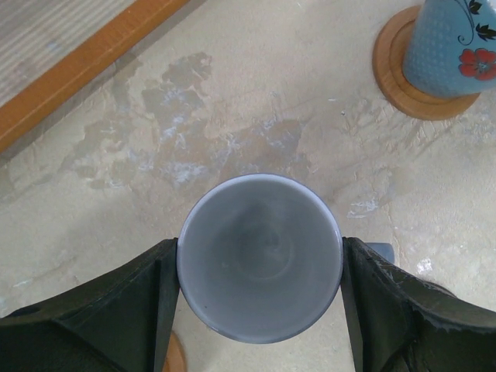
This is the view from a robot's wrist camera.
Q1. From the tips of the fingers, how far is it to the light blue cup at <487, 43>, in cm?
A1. 14.4 centimeters

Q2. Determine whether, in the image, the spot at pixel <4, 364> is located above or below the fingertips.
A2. below

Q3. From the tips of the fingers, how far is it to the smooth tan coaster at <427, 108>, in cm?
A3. 17.7 centimeters

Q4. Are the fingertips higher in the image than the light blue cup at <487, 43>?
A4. no

